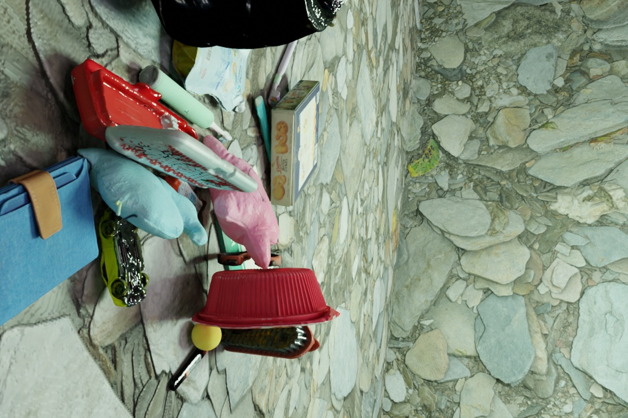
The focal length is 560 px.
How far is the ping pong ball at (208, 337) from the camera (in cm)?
75.0
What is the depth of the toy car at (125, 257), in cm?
56.9
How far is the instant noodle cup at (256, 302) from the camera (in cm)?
73.5
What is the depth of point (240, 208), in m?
0.728
